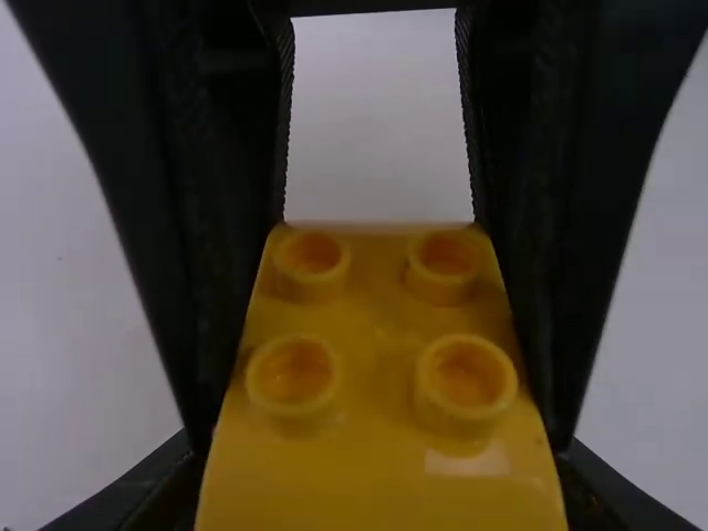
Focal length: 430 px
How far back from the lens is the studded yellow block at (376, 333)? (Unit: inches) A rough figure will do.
about 2 inches

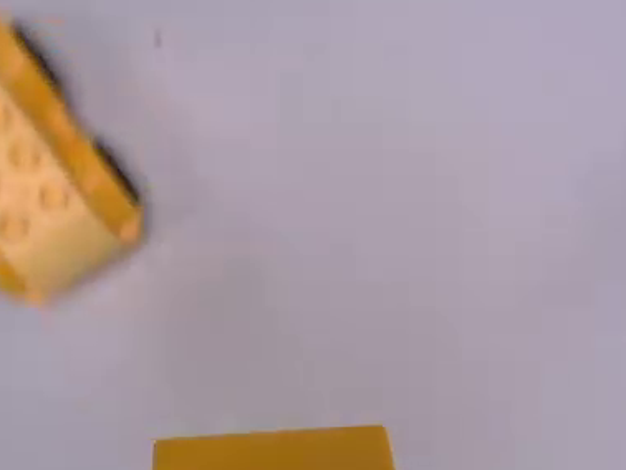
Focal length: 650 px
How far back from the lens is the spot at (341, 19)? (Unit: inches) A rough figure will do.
about 10 inches

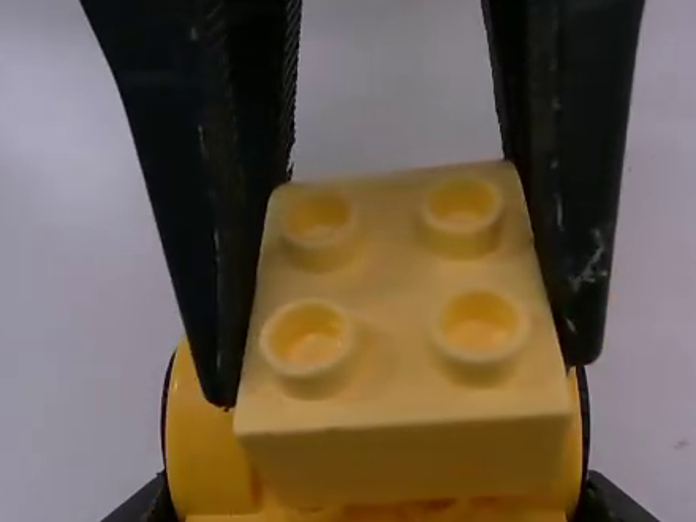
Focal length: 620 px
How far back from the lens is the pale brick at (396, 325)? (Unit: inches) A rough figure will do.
about 3 inches

